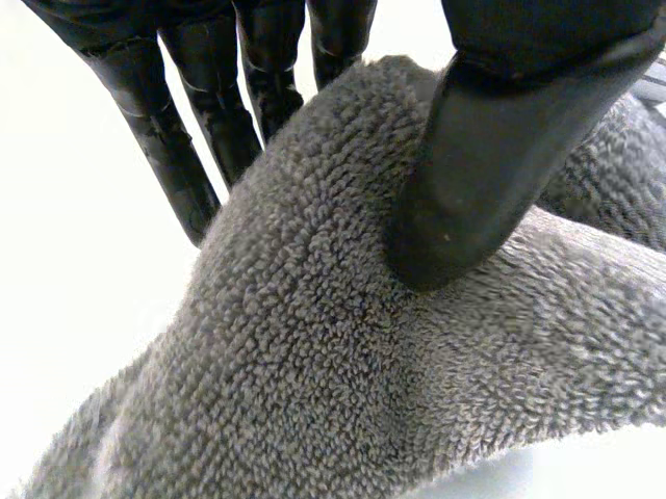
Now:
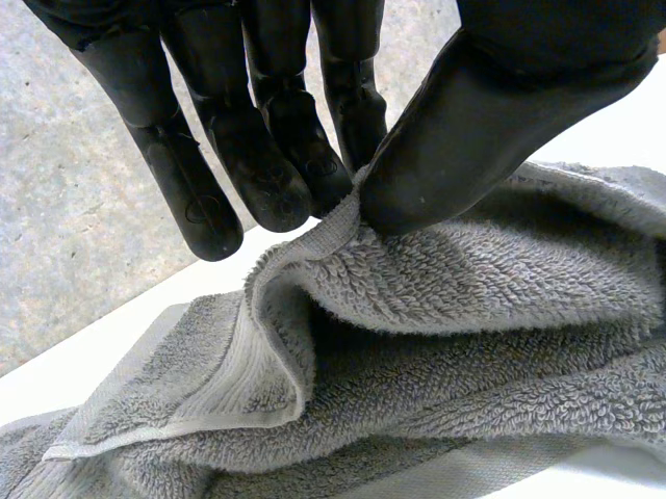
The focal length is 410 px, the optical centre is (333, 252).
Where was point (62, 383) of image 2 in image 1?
[152, 276]
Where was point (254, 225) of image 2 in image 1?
hidden
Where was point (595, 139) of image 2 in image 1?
out of view
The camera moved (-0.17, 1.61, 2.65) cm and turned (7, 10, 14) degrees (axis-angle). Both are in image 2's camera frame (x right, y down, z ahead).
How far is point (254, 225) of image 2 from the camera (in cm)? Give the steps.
In image 1: hidden, so can't triangulate
Depth by eye ≈ 71.1 cm
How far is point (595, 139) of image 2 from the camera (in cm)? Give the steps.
In image 1: out of view, so can't triangulate
Depth by eye ≈ 56.8 cm
